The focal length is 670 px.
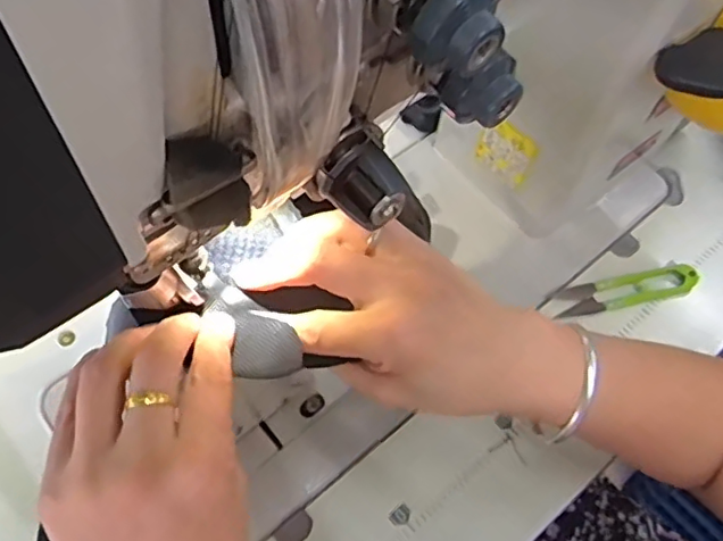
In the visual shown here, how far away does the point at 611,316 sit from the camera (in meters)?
0.516

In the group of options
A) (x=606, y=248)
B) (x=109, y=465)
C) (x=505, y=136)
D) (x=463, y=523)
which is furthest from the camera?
(x=606, y=248)

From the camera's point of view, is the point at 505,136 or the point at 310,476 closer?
the point at 310,476

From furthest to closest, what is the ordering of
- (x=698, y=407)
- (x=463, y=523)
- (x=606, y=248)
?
(x=606, y=248)
(x=463, y=523)
(x=698, y=407)

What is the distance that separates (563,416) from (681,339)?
0.322 meters

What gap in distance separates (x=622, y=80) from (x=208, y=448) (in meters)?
0.310

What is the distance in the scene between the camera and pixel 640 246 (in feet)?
1.823

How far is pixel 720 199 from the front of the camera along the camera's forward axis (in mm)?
572

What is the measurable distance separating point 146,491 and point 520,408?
17.4 cm

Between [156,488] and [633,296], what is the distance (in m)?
0.415

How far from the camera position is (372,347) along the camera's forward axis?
0.281 metres

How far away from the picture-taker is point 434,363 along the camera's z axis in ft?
0.939

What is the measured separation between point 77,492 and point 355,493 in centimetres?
24.9

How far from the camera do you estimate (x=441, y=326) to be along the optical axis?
285mm

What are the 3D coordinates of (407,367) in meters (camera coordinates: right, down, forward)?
(0.020, 0.042, 0.287)

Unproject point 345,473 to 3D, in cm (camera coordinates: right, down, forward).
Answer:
(-1.1, 13.8, 45.2)

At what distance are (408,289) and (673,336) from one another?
414 millimetres

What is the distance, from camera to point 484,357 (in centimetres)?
29.8

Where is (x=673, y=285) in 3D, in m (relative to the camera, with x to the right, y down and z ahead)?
(0.246, 0.012, 0.525)

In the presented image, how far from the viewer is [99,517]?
0.748 ft

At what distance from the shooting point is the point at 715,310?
57.2 cm

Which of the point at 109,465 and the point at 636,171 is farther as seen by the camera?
the point at 636,171

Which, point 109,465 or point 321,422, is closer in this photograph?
point 109,465
